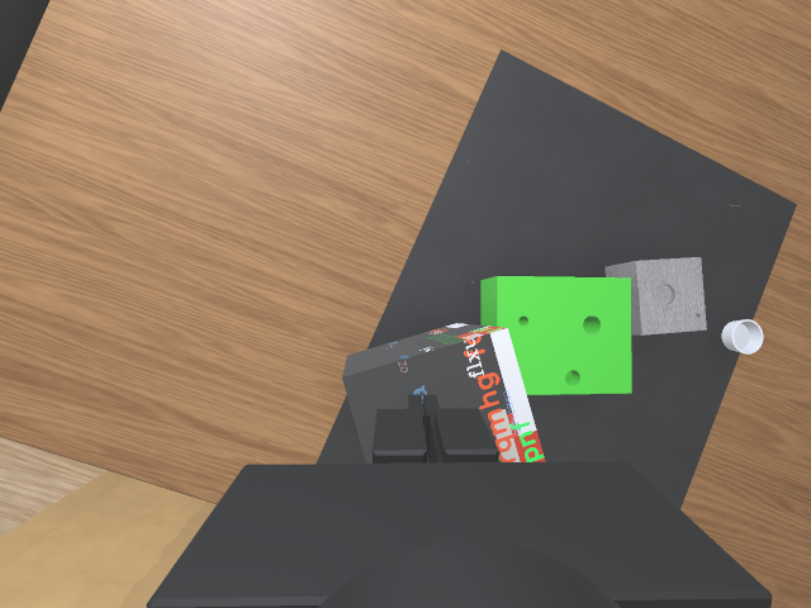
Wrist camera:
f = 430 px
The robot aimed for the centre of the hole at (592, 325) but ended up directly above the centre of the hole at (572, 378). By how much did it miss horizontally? roughly 5 cm
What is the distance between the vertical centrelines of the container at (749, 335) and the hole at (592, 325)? roughly 18 cm
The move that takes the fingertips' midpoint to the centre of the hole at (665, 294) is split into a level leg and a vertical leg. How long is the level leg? roughly 25 cm
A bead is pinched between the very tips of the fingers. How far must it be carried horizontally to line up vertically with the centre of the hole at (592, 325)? roughly 18 cm
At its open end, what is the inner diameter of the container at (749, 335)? roughly 3 cm
